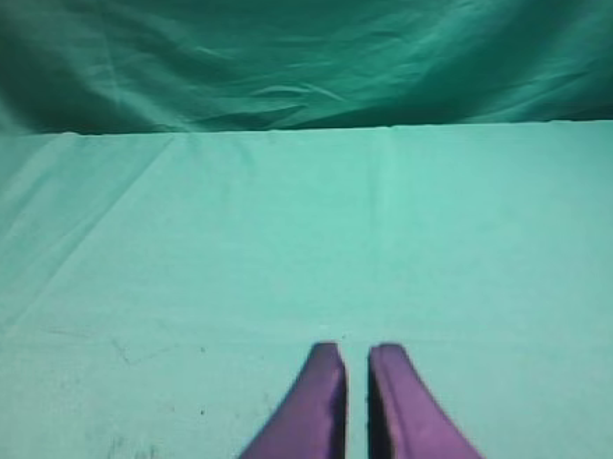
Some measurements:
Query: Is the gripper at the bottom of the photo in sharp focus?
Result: No, it looks blurry.
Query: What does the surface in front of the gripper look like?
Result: It is a flat, empty green surface with a few small dark marks, and wrinkled green material behind it.
Query: What's the camera depth reading for the spot at (185, 272), in mm?
Result: 503 mm
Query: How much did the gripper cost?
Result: Can't tell from the photo.
Query: Work out how far the spot at (91, 336) is from the camera's viewpoint. (Unit: mm)
Result: 450 mm
